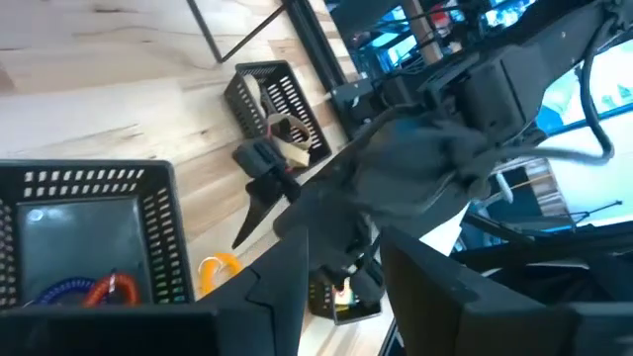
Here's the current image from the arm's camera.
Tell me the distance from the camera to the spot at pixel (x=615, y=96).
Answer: The z-distance from the camera to the spot at pixel (x=615, y=96) is 134.4 inches.
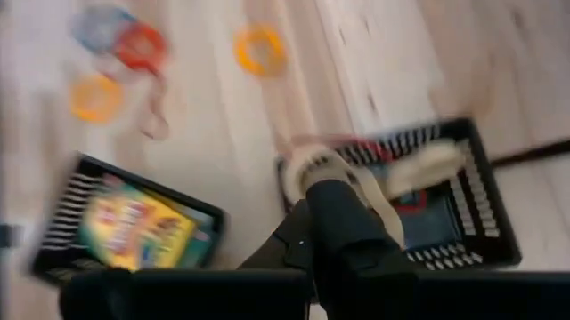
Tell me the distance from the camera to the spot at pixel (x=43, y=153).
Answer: The z-distance from the camera to the spot at pixel (x=43, y=153) is 12.8 inches.
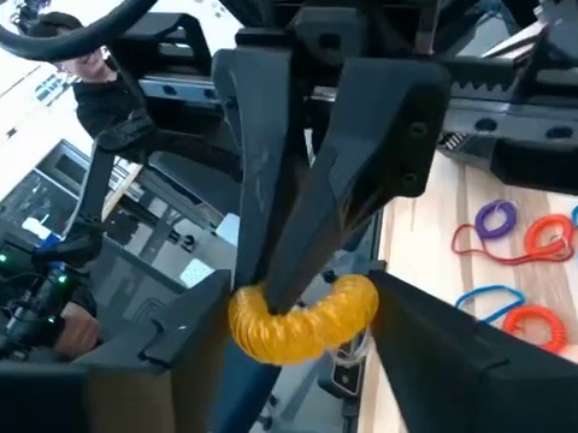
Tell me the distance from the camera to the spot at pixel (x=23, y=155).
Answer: The z-distance from the camera to the spot at pixel (x=23, y=155) is 141.9 inches.
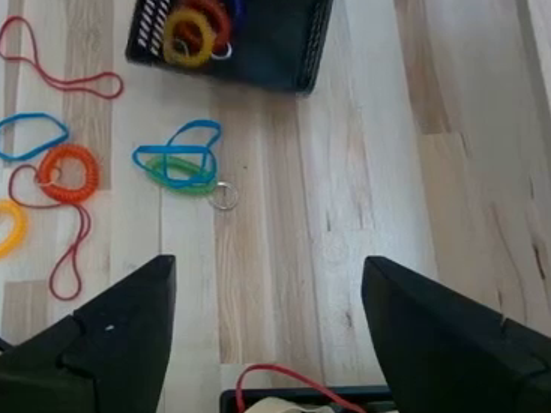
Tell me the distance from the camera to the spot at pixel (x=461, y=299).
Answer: The z-distance from the camera to the spot at pixel (x=461, y=299) is 3.3 inches.
